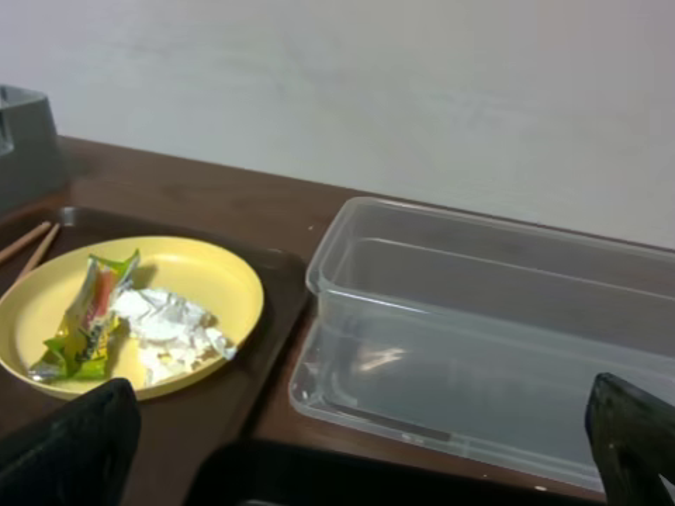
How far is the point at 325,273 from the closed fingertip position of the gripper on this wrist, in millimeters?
180

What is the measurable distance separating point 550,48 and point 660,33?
0.106 metres

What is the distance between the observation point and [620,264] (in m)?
0.327

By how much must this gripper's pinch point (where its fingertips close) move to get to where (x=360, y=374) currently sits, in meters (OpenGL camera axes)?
(0.012, -0.046, -0.207)

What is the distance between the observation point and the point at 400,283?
0.373 metres

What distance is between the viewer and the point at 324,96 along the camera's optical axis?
1.895 feet

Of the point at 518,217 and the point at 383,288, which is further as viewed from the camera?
the point at 518,217

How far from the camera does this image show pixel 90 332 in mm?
324

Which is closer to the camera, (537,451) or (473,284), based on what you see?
(537,451)

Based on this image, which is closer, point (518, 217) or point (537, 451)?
point (537, 451)

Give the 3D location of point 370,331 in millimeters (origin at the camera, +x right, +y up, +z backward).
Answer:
(19, -45, -263)

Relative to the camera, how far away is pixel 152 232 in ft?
1.544

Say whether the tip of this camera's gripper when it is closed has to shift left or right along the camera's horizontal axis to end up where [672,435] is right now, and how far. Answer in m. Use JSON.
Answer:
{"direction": "right", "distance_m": 0.047}

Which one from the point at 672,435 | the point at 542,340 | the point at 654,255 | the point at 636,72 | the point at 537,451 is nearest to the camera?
the point at 672,435

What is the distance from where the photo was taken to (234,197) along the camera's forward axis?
0.566m

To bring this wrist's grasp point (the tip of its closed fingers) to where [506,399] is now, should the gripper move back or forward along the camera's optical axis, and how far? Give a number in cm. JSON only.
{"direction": "forward", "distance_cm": 16.9}

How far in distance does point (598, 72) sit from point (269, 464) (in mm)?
513

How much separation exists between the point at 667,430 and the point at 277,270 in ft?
1.243

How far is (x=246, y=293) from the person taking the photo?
387 mm

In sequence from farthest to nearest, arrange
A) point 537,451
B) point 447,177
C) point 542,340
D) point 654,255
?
point 447,177 → point 654,255 → point 537,451 → point 542,340

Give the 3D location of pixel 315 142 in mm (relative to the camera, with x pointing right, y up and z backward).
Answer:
(-28, 147, -610)

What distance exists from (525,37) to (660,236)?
30.5 centimetres

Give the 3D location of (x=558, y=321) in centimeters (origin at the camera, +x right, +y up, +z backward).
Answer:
(17.8, -5.5, -35.9)

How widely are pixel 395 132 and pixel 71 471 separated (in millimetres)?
546

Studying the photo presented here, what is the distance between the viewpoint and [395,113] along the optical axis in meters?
0.566

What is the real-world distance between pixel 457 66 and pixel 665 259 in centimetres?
31.6

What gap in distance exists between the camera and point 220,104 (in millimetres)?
617
